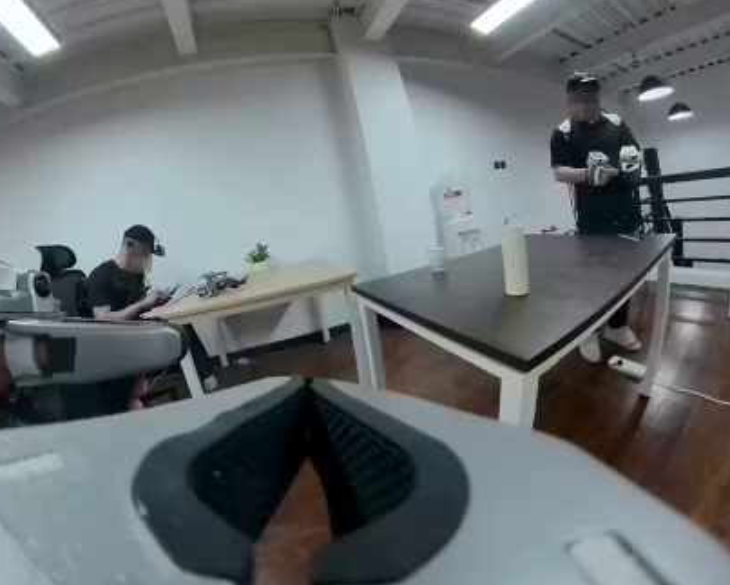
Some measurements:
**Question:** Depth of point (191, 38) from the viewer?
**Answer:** About 110.1 cm from the camera.

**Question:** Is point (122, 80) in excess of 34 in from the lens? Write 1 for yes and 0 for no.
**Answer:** 1

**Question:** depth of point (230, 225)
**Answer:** Maybe 178.3 cm.

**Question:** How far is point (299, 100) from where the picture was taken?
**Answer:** The camera is 174.9 cm from point (299, 100).

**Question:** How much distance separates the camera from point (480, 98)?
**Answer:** Close to 239.4 cm.

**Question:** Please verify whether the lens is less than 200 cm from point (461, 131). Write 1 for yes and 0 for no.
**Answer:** 0

